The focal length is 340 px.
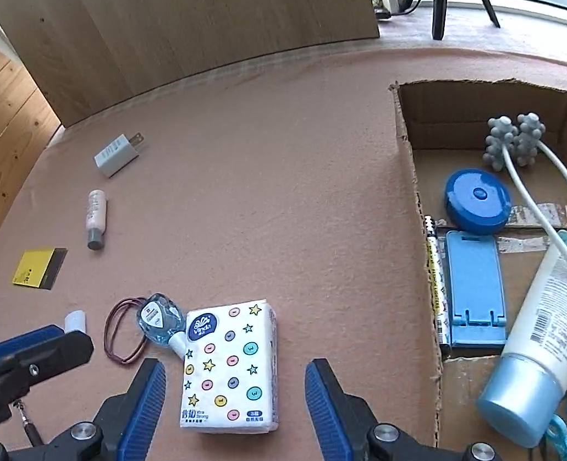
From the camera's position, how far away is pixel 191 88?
42.9cm

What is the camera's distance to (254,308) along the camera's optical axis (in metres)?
0.19

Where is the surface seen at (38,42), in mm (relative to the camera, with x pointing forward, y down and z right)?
(385, -332, -376)

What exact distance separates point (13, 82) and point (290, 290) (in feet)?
2.12

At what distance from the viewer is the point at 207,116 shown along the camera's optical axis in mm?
368

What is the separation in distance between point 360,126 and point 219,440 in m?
0.27

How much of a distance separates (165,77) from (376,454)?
52.3 cm

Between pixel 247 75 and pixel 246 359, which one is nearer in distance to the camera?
pixel 246 359

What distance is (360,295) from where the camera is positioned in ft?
0.67

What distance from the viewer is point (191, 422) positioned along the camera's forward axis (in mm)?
154

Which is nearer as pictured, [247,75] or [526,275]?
[526,275]

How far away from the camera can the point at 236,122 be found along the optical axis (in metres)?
0.34

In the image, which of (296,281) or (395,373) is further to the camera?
(296,281)

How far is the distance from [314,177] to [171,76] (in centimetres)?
32.5

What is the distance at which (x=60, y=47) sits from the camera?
40.0cm

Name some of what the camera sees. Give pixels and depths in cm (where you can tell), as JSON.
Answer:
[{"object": "white massager", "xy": [561, 226]}, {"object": "small blue bottle", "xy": [157, 317], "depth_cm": 20.9}, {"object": "blue round case", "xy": [477, 196], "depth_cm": 19.8}, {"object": "tissue pack", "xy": [229, 362], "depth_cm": 17.0}, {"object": "blue phone stand", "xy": [475, 290], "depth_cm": 17.7}, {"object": "cardboard box", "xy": [471, 397], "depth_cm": 14.7}]

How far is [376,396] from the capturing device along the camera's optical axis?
0.17 m

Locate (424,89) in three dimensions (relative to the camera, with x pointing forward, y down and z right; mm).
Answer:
(216, -103, 104)
